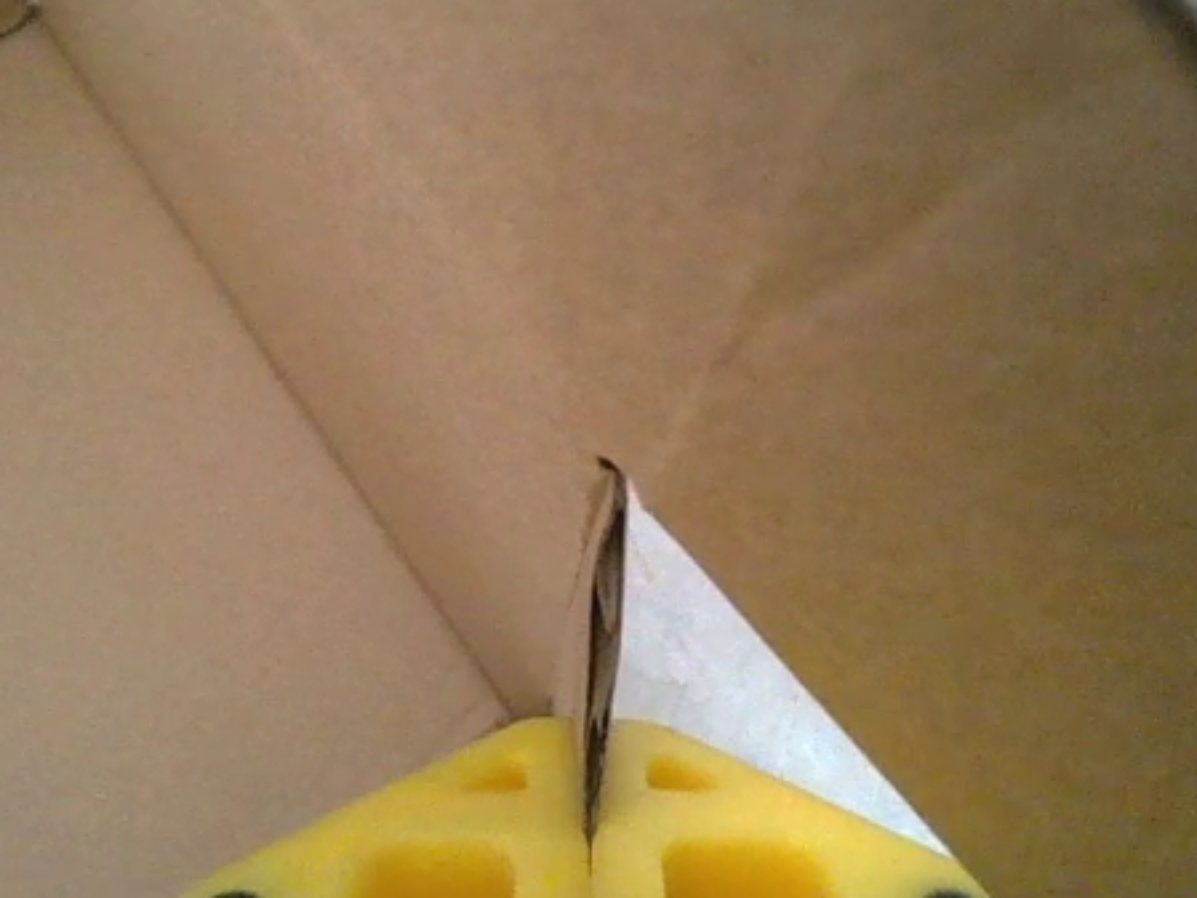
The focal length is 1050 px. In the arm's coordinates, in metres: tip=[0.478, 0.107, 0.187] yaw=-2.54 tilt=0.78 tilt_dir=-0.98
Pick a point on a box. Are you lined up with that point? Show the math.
Box: pixel (121, 291)
Where the gripper would land, going straight down: (587, 754)
Offset right in the picture: about -0.128 m
Offset up in the picture: about 0.124 m
Picture right, in the arm's axes = (cos(yaw), sin(yaw)) = (cos(-2.54), sin(-2.54)) = (-0.824, -0.566)
Picture up, in the arm's axes = (-sin(yaw), cos(yaw)) = (0.566, -0.824)
Move = offset right * picture right + offset up * picture up = -0.128 * (-0.824, -0.566) + 0.124 * (0.566, -0.824) = (0.176, -0.030) m
New position = tip + move = (0.478, 0.107) + (0.176, -0.030) = (0.654, 0.077) m
Distance to move = sqrt(0.176^2 + (-0.030)^2) = 0.179 m
Lined up (within 0.02 m)? 0.179 >= 0.02, so no
